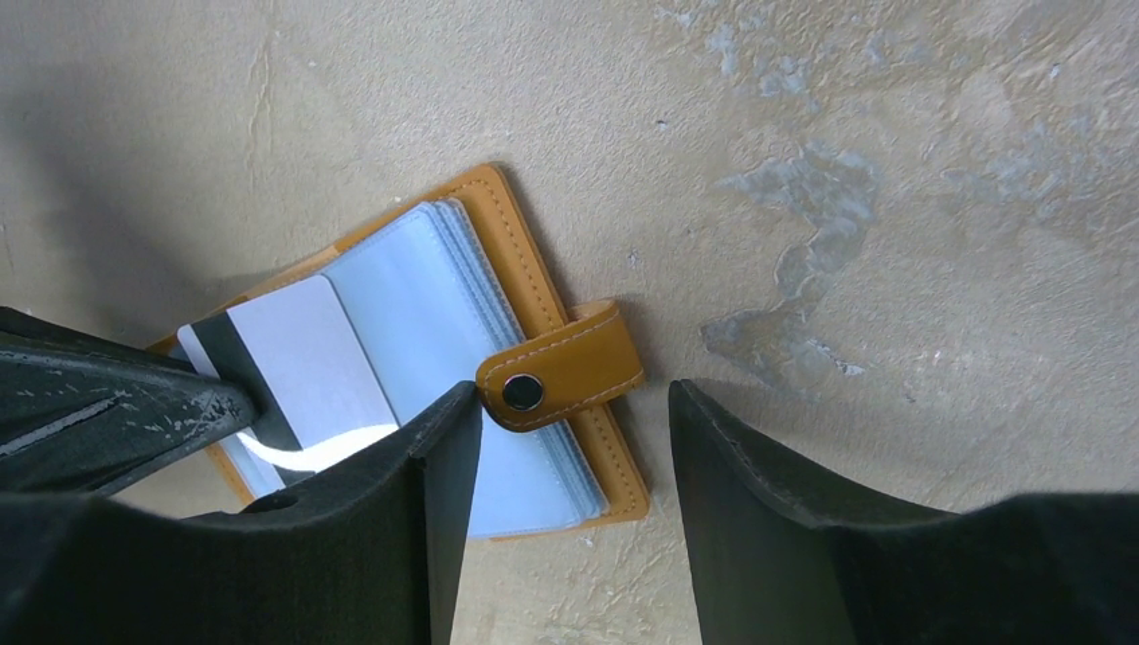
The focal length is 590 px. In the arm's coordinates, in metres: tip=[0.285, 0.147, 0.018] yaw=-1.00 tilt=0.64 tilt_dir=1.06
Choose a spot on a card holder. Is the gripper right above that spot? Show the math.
Card holder: at (575, 356)
Going straight down, the gripper lands at: (574, 391)
Offset right in the image ~ 0.003 m
Offset up in the image ~ 0.012 m
Image right, in the arm's axes = (cos(yaw), sin(yaw)) = (cos(-1.00), sin(-1.00)) = (0.540, -0.841)
Image up, in the arm's axes = (-sin(yaw), cos(yaw)) = (0.841, 0.540)
Move = offset right * image right + offset up * image up = 0.003 * (0.540, -0.841) + 0.012 * (0.841, 0.540) = (0.012, 0.004) m
Target = tip + move = (0.285, 0.147) + (0.012, 0.004) = (0.297, 0.151) m
Distance to move = sqrt(0.012**2 + 0.004**2) = 0.013 m
Lined up (within 0.02 m)? 0.013 < 0.02, so yes
